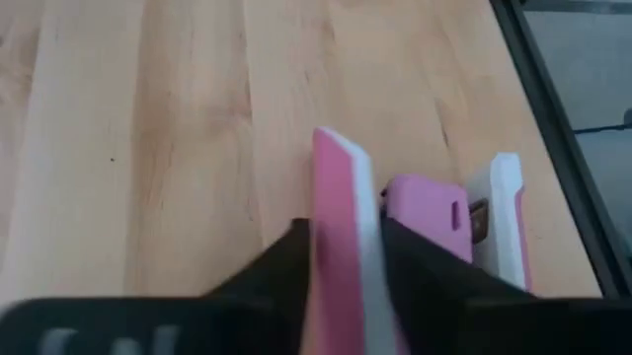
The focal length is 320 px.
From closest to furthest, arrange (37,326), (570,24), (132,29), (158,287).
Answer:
(37,326) < (158,287) < (132,29) < (570,24)

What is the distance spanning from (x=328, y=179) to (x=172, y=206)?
5.7 cm

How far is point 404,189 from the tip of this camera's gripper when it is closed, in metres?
0.03

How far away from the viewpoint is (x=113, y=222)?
4.30 inches

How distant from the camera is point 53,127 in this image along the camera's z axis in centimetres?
11.6

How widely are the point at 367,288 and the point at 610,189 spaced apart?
0.12 m

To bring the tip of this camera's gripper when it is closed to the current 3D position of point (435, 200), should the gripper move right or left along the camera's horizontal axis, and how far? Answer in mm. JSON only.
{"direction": "right", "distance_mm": 25}

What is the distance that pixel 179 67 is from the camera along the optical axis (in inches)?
5.01

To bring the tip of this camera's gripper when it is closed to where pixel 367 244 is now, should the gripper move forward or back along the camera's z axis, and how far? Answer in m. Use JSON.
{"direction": "back", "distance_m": 0.025}

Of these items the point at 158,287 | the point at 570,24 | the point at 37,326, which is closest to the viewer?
the point at 37,326

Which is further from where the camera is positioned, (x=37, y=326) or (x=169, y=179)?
(x=169, y=179)

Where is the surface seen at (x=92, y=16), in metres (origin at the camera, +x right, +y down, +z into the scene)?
(-0.093, -0.067, 0.129)

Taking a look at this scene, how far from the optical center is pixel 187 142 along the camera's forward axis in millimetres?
119

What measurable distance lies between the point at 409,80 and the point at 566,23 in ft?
0.30

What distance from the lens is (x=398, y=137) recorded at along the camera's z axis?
12.9 cm

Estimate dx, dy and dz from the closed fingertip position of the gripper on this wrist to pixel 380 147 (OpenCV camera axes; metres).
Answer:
(0.014, -0.032, 0.017)

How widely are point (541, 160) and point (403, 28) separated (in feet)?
0.27

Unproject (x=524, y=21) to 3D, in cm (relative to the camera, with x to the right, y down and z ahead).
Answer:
(9.9, -7.7, 15.2)

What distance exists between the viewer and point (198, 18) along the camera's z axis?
0.13 m

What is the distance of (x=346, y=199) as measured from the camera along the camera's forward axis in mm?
91

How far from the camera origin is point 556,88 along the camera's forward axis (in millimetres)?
144

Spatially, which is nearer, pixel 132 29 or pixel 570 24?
pixel 132 29

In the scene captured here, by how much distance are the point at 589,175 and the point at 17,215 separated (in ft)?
0.71

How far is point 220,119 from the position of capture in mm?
123

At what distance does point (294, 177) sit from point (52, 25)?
0.378ft

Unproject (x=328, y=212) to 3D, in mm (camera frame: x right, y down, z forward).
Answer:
(3, 10, 97)
